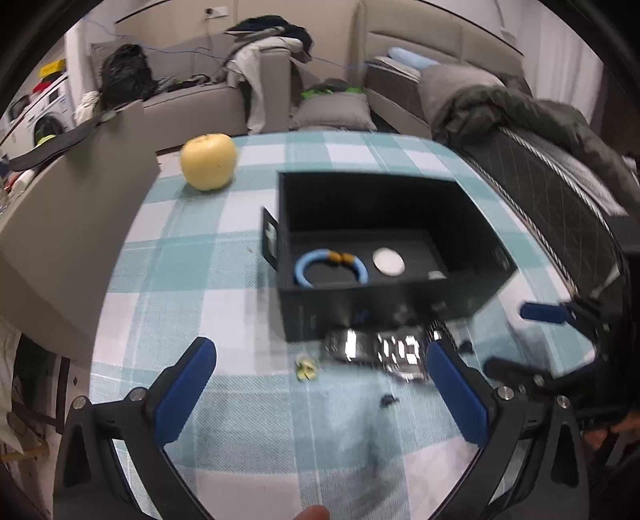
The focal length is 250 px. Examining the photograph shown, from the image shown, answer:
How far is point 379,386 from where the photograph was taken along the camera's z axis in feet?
0.524

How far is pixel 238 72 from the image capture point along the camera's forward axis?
0.801 meters

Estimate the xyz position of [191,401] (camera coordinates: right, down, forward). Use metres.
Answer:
(-0.051, 0.052, 0.079)

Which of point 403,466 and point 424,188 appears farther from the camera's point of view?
point 424,188

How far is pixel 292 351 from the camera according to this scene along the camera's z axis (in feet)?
0.570

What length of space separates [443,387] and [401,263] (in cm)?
15.2

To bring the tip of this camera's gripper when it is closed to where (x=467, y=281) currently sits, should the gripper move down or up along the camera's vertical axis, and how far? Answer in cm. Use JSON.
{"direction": "up", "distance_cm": 2.9}

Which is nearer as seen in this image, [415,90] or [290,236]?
[290,236]

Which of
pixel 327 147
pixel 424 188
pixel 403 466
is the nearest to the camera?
pixel 403 466

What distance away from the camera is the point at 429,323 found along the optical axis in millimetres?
186

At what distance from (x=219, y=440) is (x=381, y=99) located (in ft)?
5.270

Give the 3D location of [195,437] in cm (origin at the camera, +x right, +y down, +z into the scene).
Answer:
(-8.6, 11.3, 12.6)

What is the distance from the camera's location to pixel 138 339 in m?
0.163

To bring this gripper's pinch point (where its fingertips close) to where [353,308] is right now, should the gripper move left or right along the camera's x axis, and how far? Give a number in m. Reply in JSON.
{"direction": "right", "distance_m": 0.020}

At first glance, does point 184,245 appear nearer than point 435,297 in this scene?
No

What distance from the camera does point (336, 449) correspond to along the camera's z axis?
132 millimetres

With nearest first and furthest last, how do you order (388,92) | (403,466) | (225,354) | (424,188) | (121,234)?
(403,466)
(225,354)
(424,188)
(121,234)
(388,92)

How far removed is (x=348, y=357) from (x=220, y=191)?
25.7 centimetres

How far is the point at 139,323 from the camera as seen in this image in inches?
6.78

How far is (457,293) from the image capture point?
0.151 meters

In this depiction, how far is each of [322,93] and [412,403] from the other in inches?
64.88

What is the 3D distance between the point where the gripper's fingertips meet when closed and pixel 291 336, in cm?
4.2

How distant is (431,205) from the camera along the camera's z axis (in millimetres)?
232

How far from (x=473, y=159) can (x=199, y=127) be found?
128.2cm

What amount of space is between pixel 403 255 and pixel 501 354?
0.141 meters

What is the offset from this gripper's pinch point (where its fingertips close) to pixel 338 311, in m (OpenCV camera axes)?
(0.011, -0.012, 0.014)

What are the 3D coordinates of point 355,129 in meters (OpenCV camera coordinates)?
(0.203, -0.816, 1.223)
